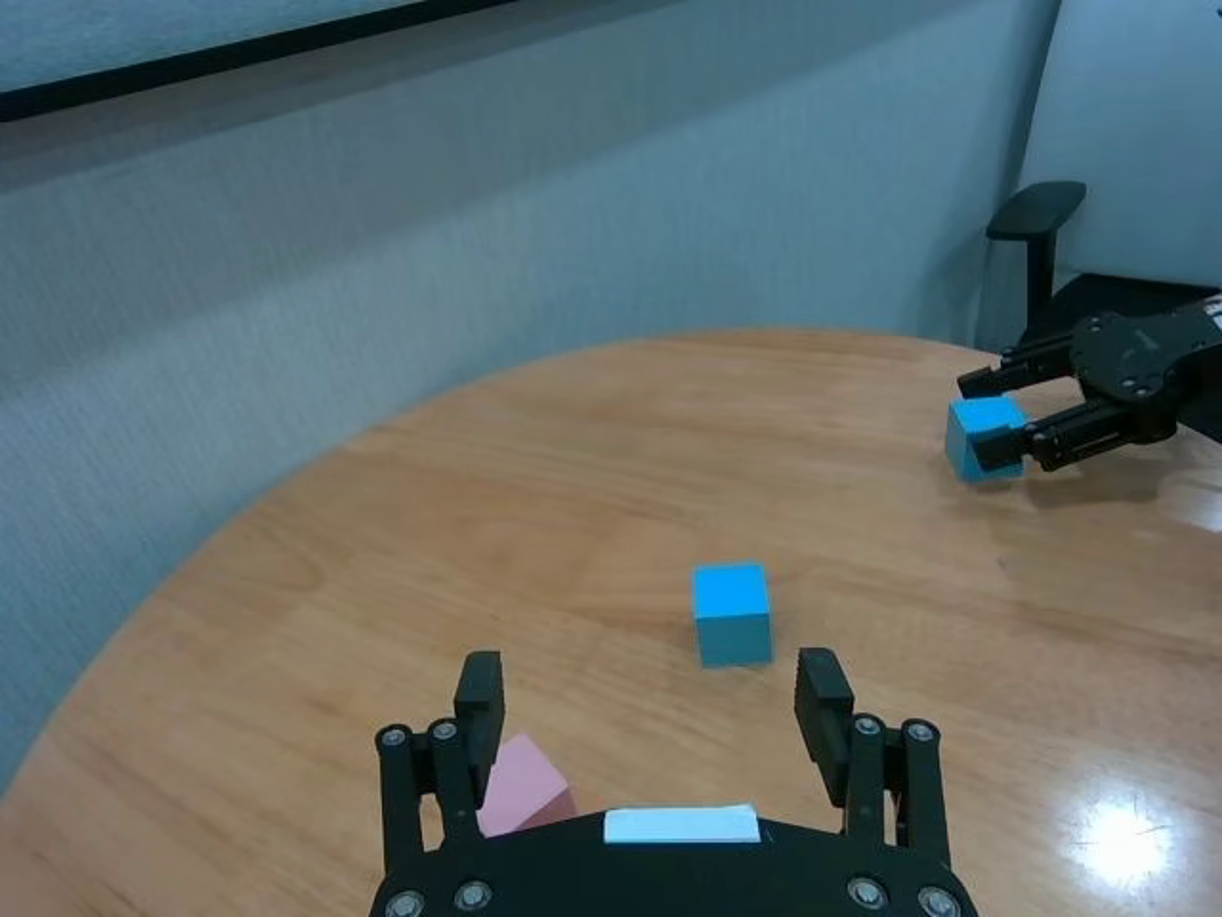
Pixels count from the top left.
Relative to the camera, the pink block at x=527, y=793 sits at a depth of 24.8 cm.
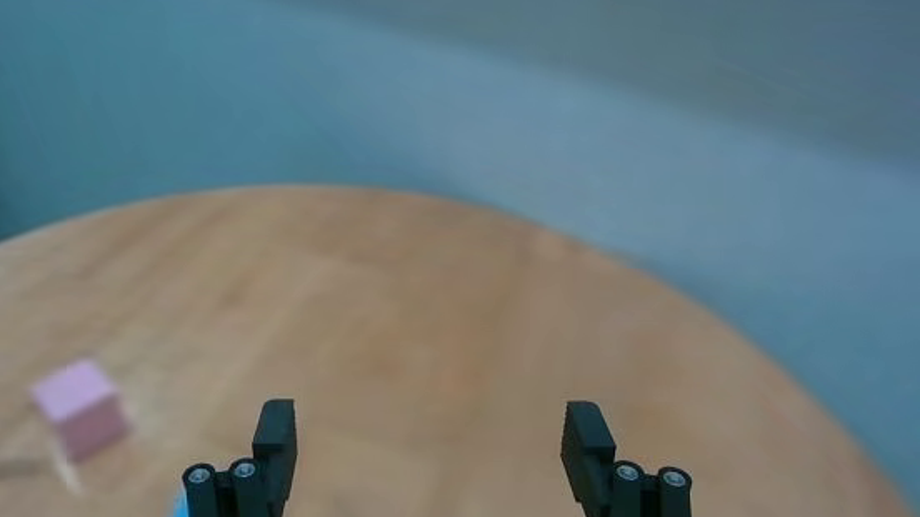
Relative to the camera, the pink cube sits at a depth of 30.7 cm.
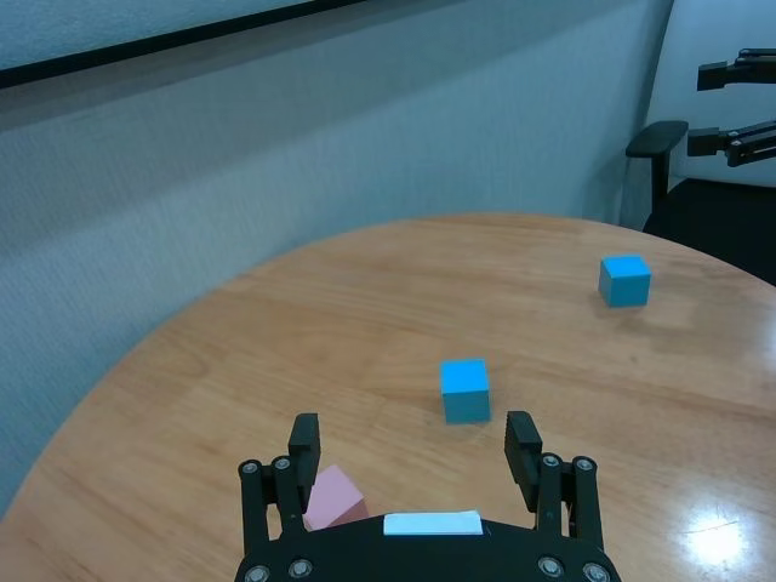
Relative to the camera, the pink block at x=337, y=503 sits at a depth of 25.2 cm.
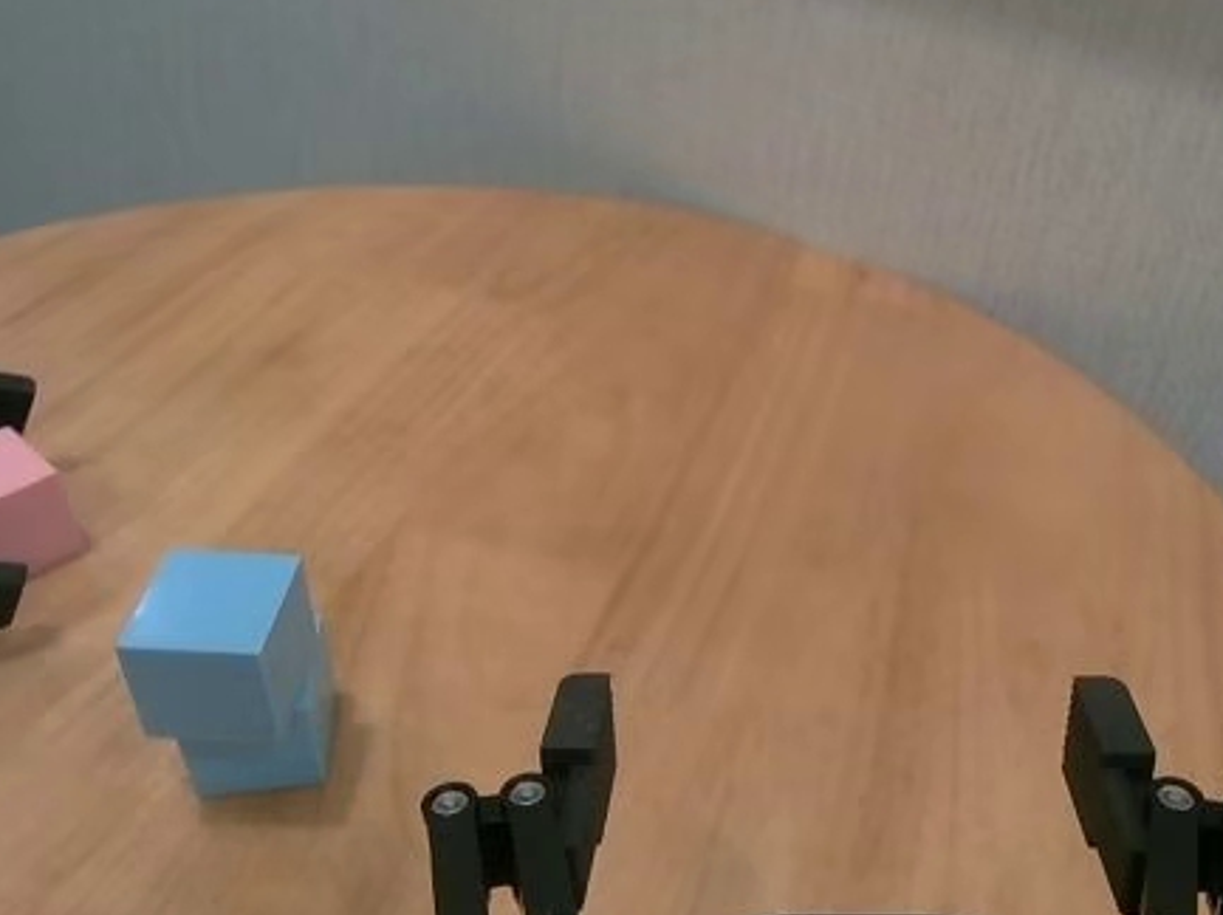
Relative to the camera, the blue block at x=218, y=645 sits at a depth of 23.4 cm.
